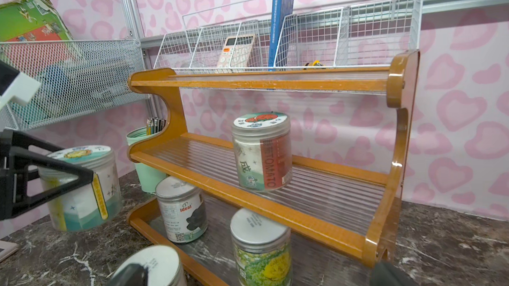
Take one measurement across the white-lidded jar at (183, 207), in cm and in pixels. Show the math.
Physical size ≈ 8.0 cm
Opposite edges: (161, 214), (204, 202)
Size in the image = sqrt((204 - 161)^2 + (214 - 202)^2) = 45 px
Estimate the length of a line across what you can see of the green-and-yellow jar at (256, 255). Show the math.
Physical size ≈ 7.7 cm
Opposite edges: (234, 256), (290, 254)
Size in the image = sqrt((290 - 234)^2 + (256 - 254)^2) = 56 px
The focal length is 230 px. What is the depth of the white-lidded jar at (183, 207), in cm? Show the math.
Distance from the camera = focal length * physical size / size in the image = 230 * 8.0 / 45 = 40.9 cm
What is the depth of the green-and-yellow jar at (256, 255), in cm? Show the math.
Distance from the camera = focal length * physical size / size in the image = 230 * 7.7 / 56 = 31.6 cm
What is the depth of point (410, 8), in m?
0.42
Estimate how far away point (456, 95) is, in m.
0.45
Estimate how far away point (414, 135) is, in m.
0.51
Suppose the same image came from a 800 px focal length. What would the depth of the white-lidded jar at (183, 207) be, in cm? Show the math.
Distance from the camera = focal length * physical size / size in the image = 800 * 8.0 / 45 = 142.2 cm
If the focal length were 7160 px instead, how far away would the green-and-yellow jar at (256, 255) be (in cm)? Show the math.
Distance from the camera = focal length * physical size / size in the image = 7160 * 7.7 / 56 = 984.5 cm
